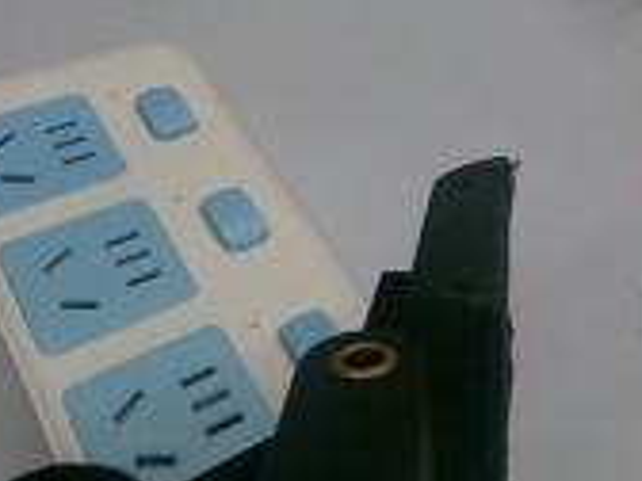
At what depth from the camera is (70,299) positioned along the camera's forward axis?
0.202 metres

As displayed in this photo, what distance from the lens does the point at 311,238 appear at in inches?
8.50

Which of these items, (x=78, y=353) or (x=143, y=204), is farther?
(x=143, y=204)

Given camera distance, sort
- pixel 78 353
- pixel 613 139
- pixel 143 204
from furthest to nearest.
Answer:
pixel 613 139 → pixel 143 204 → pixel 78 353

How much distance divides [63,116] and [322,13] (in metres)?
0.118

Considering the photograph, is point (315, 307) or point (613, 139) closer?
point (315, 307)

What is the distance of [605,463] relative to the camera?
209 millimetres

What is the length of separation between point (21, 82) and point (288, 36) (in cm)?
9.8

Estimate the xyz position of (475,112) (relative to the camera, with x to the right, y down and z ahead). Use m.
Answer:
(0.054, -0.045, 0.287)

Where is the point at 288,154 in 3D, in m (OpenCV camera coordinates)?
(-0.009, -0.028, 0.273)

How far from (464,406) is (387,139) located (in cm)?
20.5

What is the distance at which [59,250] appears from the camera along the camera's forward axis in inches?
8.27

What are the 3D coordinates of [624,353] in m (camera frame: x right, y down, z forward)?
(0.087, 0.033, 0.229)

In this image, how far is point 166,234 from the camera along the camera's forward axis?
214 millimetres

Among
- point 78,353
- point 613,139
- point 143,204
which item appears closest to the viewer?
point 78,353

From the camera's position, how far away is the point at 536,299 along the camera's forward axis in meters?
0.239

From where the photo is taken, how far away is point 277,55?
30.2cm

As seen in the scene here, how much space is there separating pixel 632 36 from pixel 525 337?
0.156m

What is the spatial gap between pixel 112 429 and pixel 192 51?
0.158 meters

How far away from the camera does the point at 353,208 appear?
0.260m

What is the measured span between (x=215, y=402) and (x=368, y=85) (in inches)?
5.66

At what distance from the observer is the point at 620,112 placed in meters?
0.289
